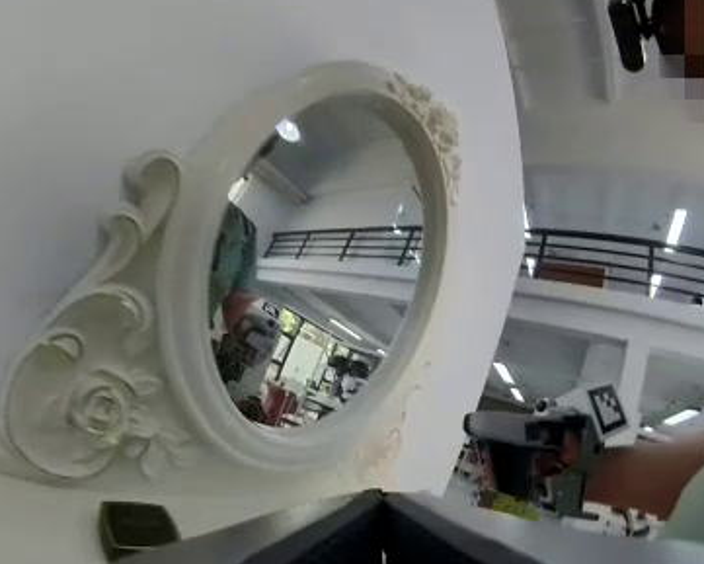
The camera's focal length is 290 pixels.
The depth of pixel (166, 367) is 10.1 inches.
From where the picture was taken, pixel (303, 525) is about 2.5 inches away.
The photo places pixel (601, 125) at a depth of 132.0 inches.
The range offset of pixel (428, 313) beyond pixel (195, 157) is 14.1 inches.
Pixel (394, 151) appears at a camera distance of 22.4 inches.
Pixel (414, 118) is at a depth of 20.3 inches.
